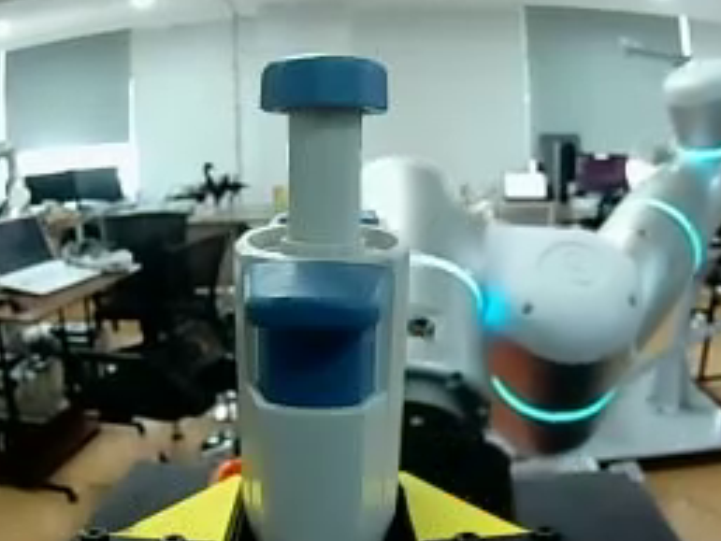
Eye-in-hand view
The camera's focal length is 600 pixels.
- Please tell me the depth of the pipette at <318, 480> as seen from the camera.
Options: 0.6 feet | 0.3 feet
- 0.3 feet
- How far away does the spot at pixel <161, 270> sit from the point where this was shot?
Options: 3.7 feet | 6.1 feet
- 6.1 feet
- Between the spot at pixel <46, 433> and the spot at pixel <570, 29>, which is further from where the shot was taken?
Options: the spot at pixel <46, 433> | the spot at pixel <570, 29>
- the spot at pixel <570, 29>
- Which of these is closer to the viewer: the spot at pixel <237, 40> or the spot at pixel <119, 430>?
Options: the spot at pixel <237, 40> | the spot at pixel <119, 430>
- the spot at pixel <119, 430>
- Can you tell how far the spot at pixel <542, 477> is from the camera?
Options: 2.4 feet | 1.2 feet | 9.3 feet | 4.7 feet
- 2.4 feet
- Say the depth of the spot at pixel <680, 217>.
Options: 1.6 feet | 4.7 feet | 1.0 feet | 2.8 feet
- 1.6 feet
